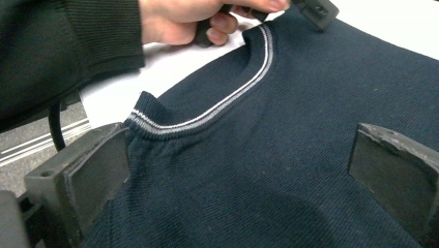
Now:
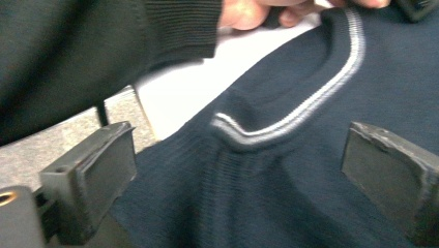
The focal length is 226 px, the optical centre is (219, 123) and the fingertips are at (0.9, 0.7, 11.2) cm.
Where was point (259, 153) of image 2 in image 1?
[168, 141]
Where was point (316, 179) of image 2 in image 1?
[216, 161]
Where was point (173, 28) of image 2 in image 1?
[101, 42]
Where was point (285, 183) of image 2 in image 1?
[189, 165]
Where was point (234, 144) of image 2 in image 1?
[145, 133]
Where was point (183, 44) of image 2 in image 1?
[114, 56]
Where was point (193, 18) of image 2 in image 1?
[118, 34]
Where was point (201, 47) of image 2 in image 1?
[130, 57]
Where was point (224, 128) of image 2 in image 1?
[136, 120]
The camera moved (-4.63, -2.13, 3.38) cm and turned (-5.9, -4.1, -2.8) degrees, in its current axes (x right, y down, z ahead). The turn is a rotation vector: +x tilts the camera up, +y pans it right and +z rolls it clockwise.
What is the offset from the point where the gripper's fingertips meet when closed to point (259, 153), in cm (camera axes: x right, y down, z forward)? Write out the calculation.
Same point in image 1: (168, 141)
Lens distortion: small
With the camera's turn undone = (168, 141) rotated by (5.9, 4.1, 2.8) degrees = (185, 116)
Shift in x = 185 − 259 = -74 px
Pixels from centre = 185 − 219 = -34 px
Depth = (focal length × move right − pixels from centre × move ahead) / shift = (226 × (-4.63) − (-34) × 3.38) / (-74) = (-1046.38 − (-114.92)) / (-74) = -931.46 / (-74) = 12.6 cm
Right of the camera = (x − centre x) × depth / focal length = (259 − 219) × 12.6 / 226 = 2.2 cm
Down from the camera = (y − centre y) × depth / focal length = (153 − 123) × 12.6 / 226 = 1.7 cm
Offset = (right, down, depth) − fingertips = (2.2, 1.7, 12.6) − (0.9, 0.7, 11.2) = (1.3, 1.0, 1.4) cm
Between the fingers? maybe
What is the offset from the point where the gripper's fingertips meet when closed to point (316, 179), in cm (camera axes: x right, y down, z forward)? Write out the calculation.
Same point in image 1: (216, 161)
Lens distortion: small
With the camera's turn undone = (216, 161) rotated by (5.9, 4.1, 2.8) degrees = (231, 138)
Shift in x = 231 − 316 = -85 px
Pixels from centre = 231 − 219 = 12 px
Depth = (focal length × move right − pixels from centre × move ahead) / shift = (226 × (-4.63) − 12 × 3.38) / (-85) = (-1046.38 − 40.56) / (-85) = -1086.94 / (-85) = 12.8 cm
Right of the camera = (x − centre x) × depth / focal length = (316 − 219) × 12.8 / 226 = 5.5 cm
Down from the camera = (y − centre y) × depth / focal length = (179 − 123) × 12.8 / 226 = 3.2 cm
Offset = (right, down, depth) − fingertips = (5.5, 3.2, 12.8) − (0.9, 0.7, 11.2) = (4.6, 2.5, 1.6) cm
Between the fingers? no
